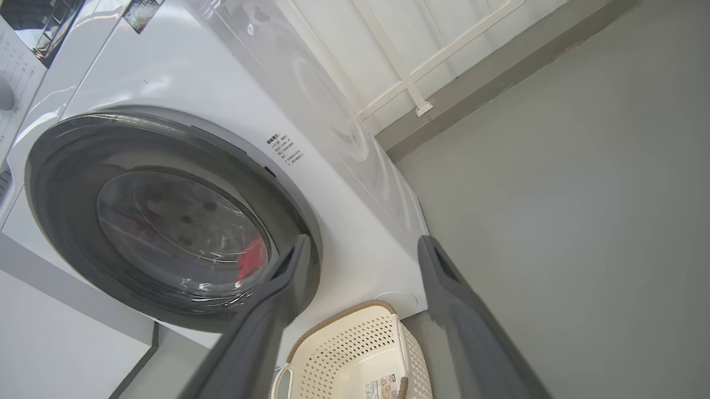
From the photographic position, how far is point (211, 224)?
57.1 cm

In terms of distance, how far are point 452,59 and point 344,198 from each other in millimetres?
1163

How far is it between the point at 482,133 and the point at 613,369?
2.673 feet

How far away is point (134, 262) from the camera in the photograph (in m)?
0.538

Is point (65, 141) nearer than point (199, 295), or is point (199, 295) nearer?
point (65, 141)

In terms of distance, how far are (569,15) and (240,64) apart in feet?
4.337

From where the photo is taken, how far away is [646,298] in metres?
0.399

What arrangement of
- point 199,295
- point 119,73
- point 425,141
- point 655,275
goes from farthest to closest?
point 425,141
point 199,295
point 655,275
point 119,73

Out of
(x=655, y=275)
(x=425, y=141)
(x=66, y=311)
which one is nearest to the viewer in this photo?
(x=655, y=275)

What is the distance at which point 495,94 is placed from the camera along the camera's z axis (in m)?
1.084

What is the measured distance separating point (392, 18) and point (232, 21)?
3.250ft

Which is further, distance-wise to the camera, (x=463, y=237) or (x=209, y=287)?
(x=463, y=237)

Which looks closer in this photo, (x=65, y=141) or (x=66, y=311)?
(x=65, y=141)

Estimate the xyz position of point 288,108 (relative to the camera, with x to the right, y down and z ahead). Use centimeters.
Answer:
(-9.0, -15.5, 37.8)

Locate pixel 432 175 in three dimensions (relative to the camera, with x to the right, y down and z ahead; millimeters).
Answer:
(293, -165, 1008)

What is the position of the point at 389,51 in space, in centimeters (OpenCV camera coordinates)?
(14.8, -69.7, 111.6)

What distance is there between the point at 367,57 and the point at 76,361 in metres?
2.334

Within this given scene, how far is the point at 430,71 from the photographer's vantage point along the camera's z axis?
1168 mm

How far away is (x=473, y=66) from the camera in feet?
4.063

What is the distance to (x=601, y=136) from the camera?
25.55 inches

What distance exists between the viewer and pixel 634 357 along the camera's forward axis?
1.196 ft

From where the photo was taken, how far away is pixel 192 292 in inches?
23.03
